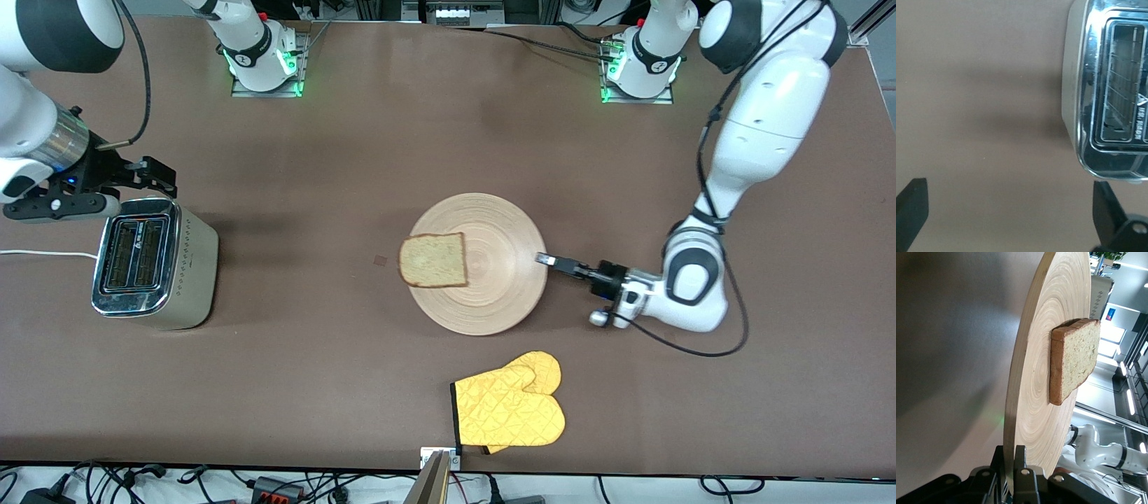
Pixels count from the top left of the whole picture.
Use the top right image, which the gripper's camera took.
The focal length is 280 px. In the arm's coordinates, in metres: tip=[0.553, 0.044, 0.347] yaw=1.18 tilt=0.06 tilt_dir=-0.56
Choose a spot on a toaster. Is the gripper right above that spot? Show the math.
Toaster: at (1145, 91)
Going straight down, the gripper lands at: (1025, 84)
Offset right in the image: about 0.145 m
Offset up in the image: about 0.020 m (measured in the arm's xy plane; from this camera angle, the point appears below the landing spot)
Image right, in the arm's axes = (cos(yaw), sin(yaw)) = (cos(1.18), sin(1.18)) = (0.381, 0.925)
Image up, in the arm's axes = (-sin(yaw), cos(yaw)) = (-0.925, 0.381)
Move = offset right * image right + offset up * image up = 0.145 * (0.381, 0.925) + 0.020 * (-0.925, 0.381) = (0.037, 0.142) m
New position = tip + move = (0.553, 0.044) + (0.037, 0.142) = (0.590, 0.186) m
Length of the move = sqrt(0.037^2 + 0.142^2) = 0.147 m
Lined up (within 0.02 m)? 0.147 >= 0.02, so no
